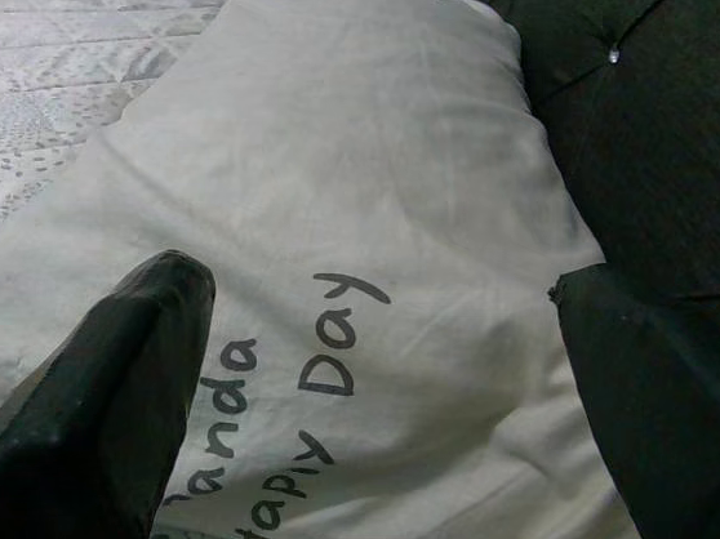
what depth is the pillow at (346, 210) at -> approx. 24.2cm
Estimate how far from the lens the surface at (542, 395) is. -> approx. 21.2cm
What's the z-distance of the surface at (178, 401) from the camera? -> approx. 8.2cm
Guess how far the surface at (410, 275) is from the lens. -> approx. 22.4cm
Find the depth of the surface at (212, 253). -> approx. 23.3cm
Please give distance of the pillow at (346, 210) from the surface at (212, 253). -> approx. 6.4cm
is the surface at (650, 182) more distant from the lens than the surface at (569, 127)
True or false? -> false
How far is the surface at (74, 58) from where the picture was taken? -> approx. 58.5cm
